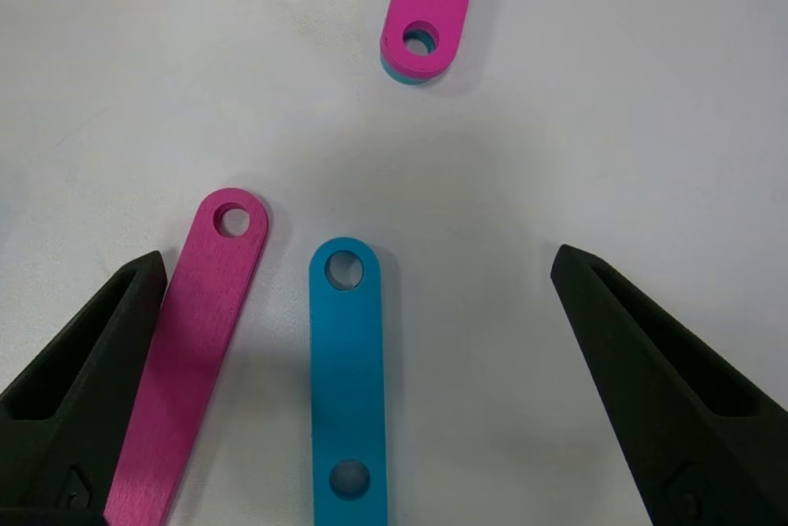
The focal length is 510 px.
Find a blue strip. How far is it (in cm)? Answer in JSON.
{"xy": [345, 310], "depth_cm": 12.6}
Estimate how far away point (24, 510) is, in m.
0.062
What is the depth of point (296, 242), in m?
0.133
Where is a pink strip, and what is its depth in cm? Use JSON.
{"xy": [217, 262], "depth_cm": 12.6}
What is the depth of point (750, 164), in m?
0.142
